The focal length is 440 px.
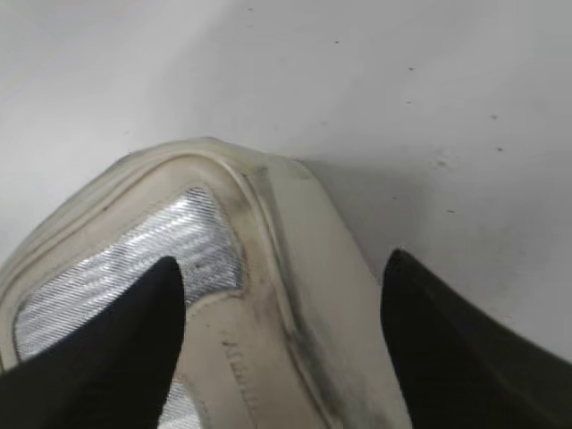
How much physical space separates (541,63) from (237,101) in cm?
17.6

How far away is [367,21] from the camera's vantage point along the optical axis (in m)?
0.26

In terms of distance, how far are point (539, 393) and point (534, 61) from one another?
217mm

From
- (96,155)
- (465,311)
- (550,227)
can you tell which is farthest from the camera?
(96,155)

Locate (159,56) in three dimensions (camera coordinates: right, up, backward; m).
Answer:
(-0.089, 0.099, -0.307)

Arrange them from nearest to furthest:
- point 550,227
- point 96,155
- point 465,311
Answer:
point 465,311, point 550,227, point 96,155

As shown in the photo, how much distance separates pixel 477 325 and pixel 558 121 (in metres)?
0.19

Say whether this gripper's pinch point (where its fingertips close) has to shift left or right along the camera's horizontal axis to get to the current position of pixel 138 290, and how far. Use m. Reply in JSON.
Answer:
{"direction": "left", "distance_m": 0.032}

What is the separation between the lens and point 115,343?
7.8 centimetres

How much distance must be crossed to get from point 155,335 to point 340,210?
18.5cm

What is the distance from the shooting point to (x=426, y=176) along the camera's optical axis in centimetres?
25.3

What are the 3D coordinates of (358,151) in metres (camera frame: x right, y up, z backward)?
(0.043, 0.028, -0.266)

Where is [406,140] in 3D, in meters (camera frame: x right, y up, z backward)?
(0.069, 0.034, -0.257)

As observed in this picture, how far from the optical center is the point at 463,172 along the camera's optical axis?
24.5 cm

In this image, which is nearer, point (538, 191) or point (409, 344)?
point (409, 344)

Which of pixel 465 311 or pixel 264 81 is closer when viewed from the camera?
pixel 465 311

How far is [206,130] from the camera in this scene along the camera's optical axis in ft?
0.98

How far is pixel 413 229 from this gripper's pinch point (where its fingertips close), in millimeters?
155

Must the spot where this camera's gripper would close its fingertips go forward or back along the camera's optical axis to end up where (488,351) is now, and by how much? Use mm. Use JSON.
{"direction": "back", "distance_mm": 47}

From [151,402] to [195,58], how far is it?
9.78 inches

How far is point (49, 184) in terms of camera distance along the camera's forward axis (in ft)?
1.12

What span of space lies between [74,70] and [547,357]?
0.35 meters

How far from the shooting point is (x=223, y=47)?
292 millimetres

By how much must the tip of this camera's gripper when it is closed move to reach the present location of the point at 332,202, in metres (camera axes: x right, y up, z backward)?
(0.028, 0.023, -0.149)

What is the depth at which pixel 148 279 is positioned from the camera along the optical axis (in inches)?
4.03

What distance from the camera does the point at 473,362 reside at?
0.07 m
